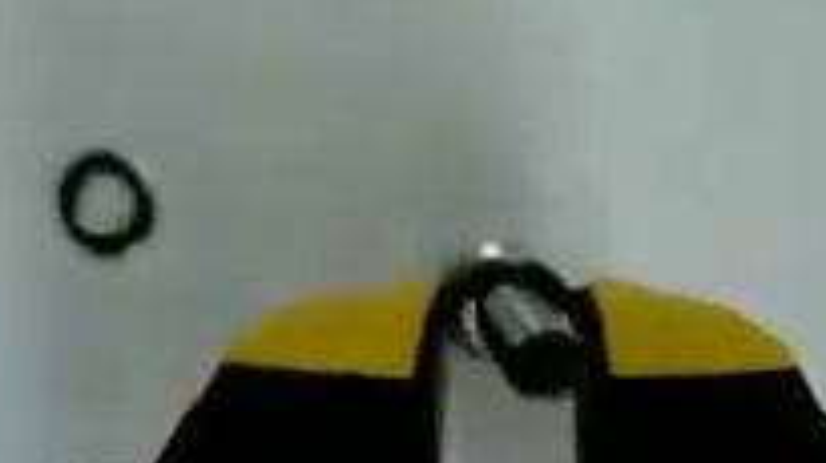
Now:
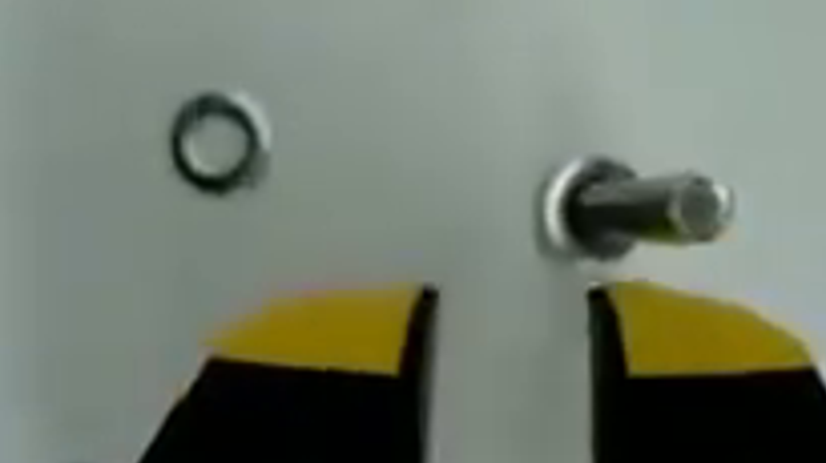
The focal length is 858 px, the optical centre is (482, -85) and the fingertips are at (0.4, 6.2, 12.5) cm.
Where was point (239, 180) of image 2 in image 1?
[132, 238]
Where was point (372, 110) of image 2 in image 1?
[271, 163]
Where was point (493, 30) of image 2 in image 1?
[409, 73]
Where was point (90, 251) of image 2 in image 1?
out of view
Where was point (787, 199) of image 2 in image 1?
[755, 237]
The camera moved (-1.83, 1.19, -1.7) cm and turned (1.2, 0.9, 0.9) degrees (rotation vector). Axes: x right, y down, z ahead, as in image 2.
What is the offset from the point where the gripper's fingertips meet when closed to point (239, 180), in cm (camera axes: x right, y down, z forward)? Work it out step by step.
Match in image 1: (132, 238)
Lens distortion: too large to triangulate
Estimated depth ≈ 14.8 cm
Right of the camera ≈ -4.5 cm
Down from the camera ≈ 4.9 cm
From the fingertips = (right, down, depth) - fingertips = (-4.5, 4.9, 14.8) - (0.4, 6.2, 12.5) = (-4.9, -1.3, 2.3) cm
Would closing now pinch that exact spot? no
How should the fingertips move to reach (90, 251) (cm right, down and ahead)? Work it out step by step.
Match in image 1: out of view, so can't triangulate
Estimated depth ≈ 14.0 cm
Right of the camera ≈ -7.4 cm
Down from the camera ≈ 6.3 cm
From the fingertips = (right, down, depth) - fingertips = (-7.4, 6.3, 14.0) - (0.4, 6.2, 12.5) = (-7.8, 0.1, 1.5) cm
Would closing now pinch that exact spot? no
